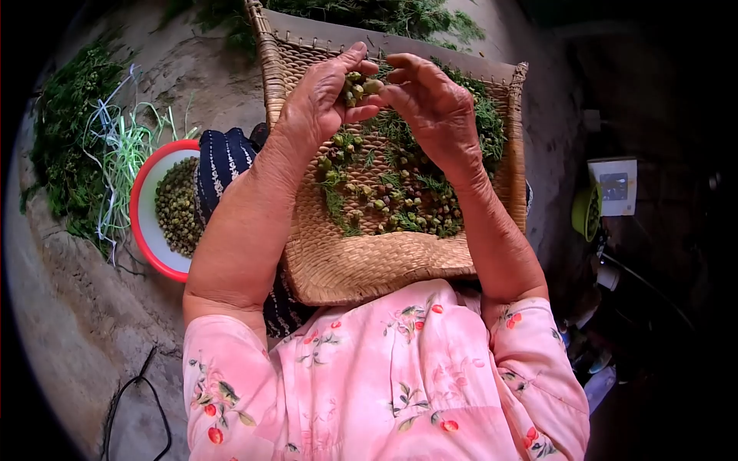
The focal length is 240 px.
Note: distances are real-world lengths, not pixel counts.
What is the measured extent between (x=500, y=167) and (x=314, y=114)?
34.7cm

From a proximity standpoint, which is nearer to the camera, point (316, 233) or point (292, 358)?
point (292, 358)

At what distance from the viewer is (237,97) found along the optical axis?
1.787ft

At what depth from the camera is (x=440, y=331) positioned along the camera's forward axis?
0.226 meters

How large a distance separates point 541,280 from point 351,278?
0.263 metres

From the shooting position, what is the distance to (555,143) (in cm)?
110.0

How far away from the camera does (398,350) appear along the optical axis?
0.231m

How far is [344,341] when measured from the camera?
0.749ft

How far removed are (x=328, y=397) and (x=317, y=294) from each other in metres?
0.122

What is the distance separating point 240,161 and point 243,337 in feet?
0.565

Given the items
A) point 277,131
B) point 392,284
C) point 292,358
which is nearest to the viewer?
point 277,131

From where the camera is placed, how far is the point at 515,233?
0.229 metres

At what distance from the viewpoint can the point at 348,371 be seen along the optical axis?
0.626ft

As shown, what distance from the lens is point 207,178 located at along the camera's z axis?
197 millimetres

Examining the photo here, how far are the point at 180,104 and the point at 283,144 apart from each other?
67.3 cm

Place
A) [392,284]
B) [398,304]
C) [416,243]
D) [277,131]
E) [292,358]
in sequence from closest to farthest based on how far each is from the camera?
[277,131], [292,358], [398,304], [392,284], [416,243]

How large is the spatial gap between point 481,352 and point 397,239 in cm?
22.8

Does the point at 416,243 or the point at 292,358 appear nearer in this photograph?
the point at 292,358

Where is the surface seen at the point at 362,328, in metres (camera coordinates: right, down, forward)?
(-0.002, 0.105, 0.235)

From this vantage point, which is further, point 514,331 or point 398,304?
point 398,304

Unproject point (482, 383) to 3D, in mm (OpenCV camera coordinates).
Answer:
(107, 140, 161)

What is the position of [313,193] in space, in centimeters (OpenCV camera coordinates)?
(-7.5, -5.2, 34.0)

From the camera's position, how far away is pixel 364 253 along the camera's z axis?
0.378m
